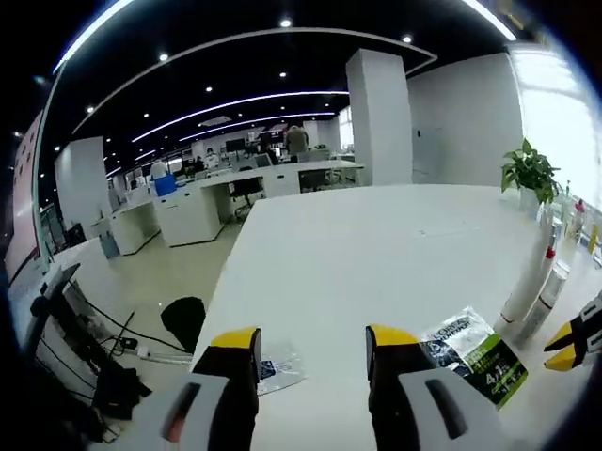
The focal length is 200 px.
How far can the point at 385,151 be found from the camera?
2270 millimetres

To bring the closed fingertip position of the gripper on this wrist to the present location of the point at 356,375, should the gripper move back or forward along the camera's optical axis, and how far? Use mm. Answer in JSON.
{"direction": "forward", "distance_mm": 48}

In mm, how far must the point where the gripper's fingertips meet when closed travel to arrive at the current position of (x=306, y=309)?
160

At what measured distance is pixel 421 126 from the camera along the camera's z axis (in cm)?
250.4

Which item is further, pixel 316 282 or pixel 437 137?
pixel 437 137

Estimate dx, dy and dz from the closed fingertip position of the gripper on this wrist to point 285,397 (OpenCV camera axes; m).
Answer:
(-0.023, 0.115, 0.030)

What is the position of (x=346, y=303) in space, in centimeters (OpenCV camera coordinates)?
(5.4, 9.7, 27.8)

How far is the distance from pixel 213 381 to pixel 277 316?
22.4 cm

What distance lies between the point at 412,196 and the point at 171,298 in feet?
6.096

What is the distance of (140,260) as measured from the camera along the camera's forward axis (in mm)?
1972

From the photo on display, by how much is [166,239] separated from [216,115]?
3.710 metres

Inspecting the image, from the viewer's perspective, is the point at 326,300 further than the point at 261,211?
No

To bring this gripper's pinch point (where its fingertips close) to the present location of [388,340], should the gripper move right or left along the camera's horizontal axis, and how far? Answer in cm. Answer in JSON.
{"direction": "right", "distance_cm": 4.0}

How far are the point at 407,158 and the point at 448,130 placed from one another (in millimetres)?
840

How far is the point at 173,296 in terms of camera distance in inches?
53.88

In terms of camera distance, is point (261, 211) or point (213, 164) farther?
point (213, 164)

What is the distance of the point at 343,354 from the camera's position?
199 mm

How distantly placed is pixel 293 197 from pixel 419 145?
2973mm

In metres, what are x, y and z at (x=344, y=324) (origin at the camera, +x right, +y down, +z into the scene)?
(0.046, 0.115, 0.242)

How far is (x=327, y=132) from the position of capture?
14.993 feet

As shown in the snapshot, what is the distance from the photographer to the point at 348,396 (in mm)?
149

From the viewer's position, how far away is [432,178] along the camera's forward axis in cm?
261.9

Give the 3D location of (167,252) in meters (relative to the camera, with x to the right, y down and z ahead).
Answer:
(-1.883, 0.197, 2.141)

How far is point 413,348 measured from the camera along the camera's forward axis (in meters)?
0.070

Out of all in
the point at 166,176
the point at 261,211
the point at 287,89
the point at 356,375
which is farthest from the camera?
the point at 287,89

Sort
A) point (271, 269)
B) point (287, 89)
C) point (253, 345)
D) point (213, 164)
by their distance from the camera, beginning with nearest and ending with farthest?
point (253, 345) < point (271, 269) < point (287, 89) < point (213, 164)

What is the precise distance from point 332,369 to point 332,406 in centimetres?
4.6
